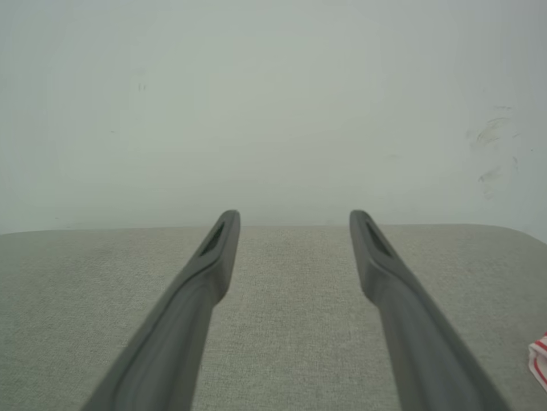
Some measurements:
Which is closer to where the photo was taken from, the spot at pixel x=321, y=103 or the spot at pixel x=469, y=274? Tell me briefly.
=> Pretty sure it's the spot at pixel x=469, y=274.
Given the spot at pixel x=433, y=14 and the spot at pixel x=247, y=204, return the one farther from the camera. Tell me briefly.
=> Probably the spot at pixel x=247, y=204.
The spot at pixel x=126, y=262 — depth? Tell me briefly.
=> The spot at pixel x=126, y=262 sits about 42.4 centimetres away.
Tell me how far into the scene the spot at pixel x=424, y=26 sits, measured from the camera. Tell me briefly.
=> It's roughly 49.3 centimetres from the lens.
the depth at the spot at pixel x=223, y=231? Tell me briefly.
=> The camera is 9.6 centimetres from the spot at pixel x=223, y=231.
What is the Euclidean distance between the spot at pixel x=424, y=26 and the spot at pixel x=321, y=103? Tell me briefly.
=> 23.4 centimetres
Length of the straight line joining the spot at pixel x=469, y=274 and the spot at pixel x=126, y=262? Tell me briefly.
=> I'd say 46.9 centimetres.
